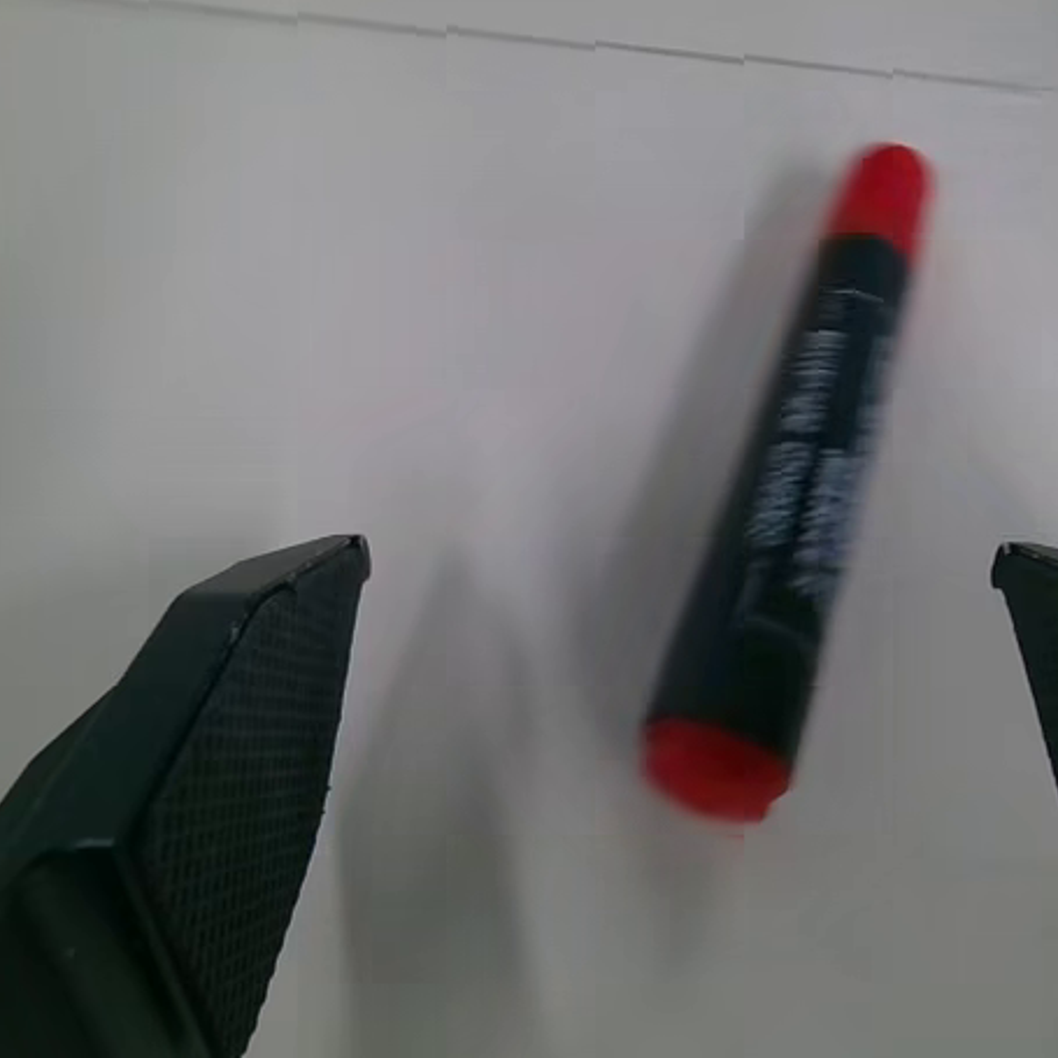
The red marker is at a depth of five inches.
